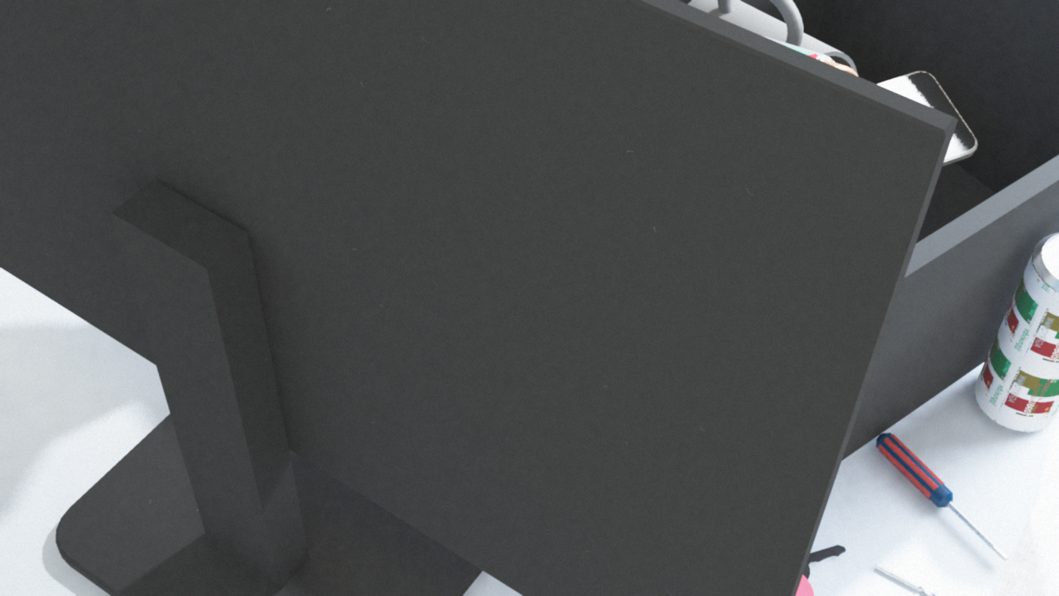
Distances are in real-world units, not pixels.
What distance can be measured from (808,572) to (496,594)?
0.591ft

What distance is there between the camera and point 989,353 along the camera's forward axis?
862 mm

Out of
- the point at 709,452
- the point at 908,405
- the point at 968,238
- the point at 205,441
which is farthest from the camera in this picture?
the point at 908,405

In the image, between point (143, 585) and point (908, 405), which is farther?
point (908, 405)

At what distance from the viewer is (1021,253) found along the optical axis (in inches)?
32.22

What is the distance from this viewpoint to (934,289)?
76.6cm

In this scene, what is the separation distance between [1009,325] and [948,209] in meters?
0.19

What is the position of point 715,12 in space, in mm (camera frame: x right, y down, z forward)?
(124, -190, 925)

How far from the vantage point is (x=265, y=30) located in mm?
488

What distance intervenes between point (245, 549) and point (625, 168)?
1.414 ft

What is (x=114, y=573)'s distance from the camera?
0.78 m

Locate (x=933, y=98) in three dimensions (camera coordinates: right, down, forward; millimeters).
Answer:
(276, -136, 951)

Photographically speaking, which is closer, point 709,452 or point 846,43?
point 709,452

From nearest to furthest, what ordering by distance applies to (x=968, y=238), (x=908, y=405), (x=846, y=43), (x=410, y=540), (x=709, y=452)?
(x=709, y=452) → (x=968, y=238) → (x=410, y=540) → (x=908, y=405) → (x=846, y=43)

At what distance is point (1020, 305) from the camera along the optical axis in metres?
0.81

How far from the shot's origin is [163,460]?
0.83 m

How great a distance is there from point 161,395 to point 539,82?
528 millimetres

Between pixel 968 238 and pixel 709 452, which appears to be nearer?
pixel 709 452

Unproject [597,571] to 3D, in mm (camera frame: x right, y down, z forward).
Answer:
(29, 118, 601)

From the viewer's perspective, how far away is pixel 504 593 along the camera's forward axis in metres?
0.79

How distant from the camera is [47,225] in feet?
2.33

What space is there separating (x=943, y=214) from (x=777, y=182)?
0.65 metres
